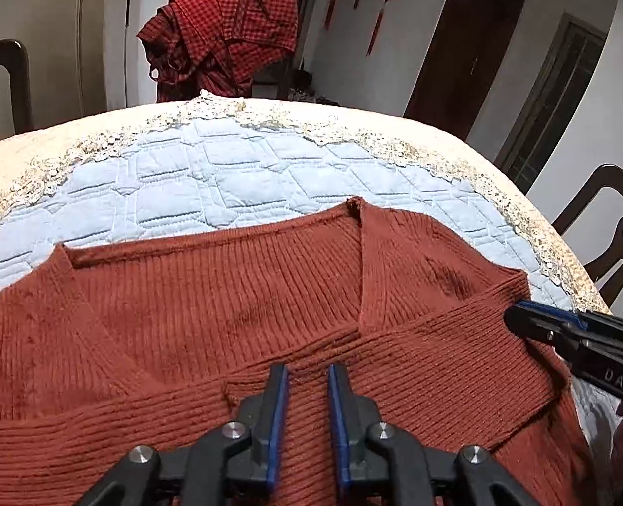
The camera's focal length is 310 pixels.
The point at (x=434, y=120) sits 235 cm from the camera.
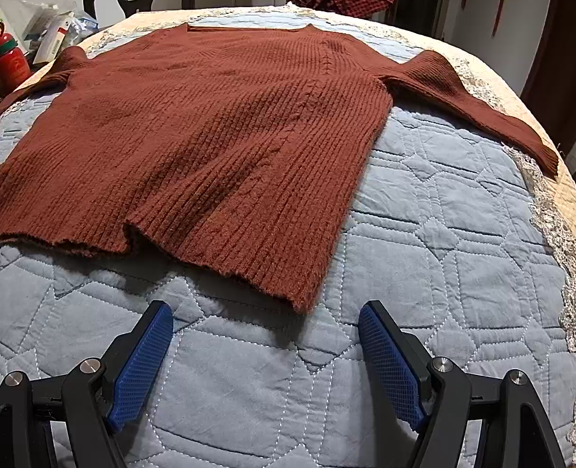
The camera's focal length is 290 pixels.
The point at (x=355, y=201) sits 16 cm from the camera.
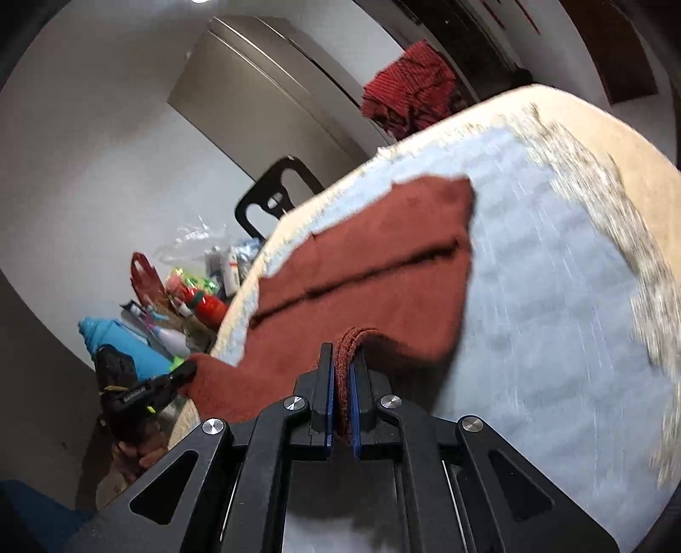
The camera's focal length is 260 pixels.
The point at (x=255, y=349) sits 36 cm from the camera.
